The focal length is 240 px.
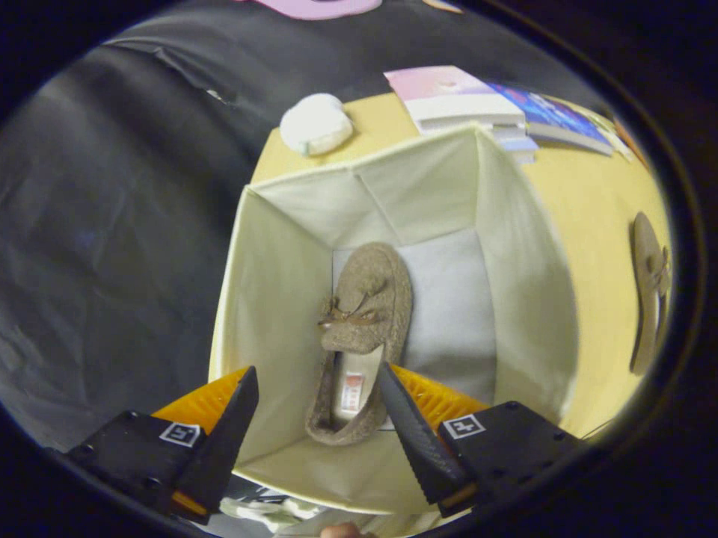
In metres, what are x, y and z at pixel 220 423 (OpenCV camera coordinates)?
(-0.052, 0.071, 0.067)

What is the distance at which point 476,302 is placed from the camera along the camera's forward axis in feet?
0.705

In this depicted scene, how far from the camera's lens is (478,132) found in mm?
118

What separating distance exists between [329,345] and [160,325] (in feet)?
1.329

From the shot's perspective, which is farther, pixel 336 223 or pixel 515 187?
pixel 336 223

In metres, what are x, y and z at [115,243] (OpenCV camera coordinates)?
(-0.448, -0.063, 0.286)

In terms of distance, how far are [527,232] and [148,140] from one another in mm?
658

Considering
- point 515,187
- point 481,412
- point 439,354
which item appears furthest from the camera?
point 439,354

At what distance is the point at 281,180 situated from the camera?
0.166 meters

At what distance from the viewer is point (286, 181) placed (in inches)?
6.61

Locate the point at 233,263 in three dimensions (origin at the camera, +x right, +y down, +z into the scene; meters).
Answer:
(-0.092, -0.006, 0.165)

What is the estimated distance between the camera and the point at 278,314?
201 millimetres

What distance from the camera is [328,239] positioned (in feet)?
0.878

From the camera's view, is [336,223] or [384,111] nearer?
[336,223]

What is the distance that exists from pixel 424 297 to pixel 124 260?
50.9 centimetres

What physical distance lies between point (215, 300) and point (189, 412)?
50.4 centimetres

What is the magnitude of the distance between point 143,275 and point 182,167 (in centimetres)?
30.4

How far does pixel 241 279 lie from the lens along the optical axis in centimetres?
17.0

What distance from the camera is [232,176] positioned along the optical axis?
56.9 centimetres

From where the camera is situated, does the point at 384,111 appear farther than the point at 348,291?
Yes

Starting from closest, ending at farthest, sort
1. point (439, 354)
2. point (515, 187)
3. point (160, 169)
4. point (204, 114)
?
point (515, 187) < point (439, 354) < point (160, 169) < point (204, 114)

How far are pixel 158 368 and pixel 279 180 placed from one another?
49.6cm

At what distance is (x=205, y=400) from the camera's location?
0.081 m
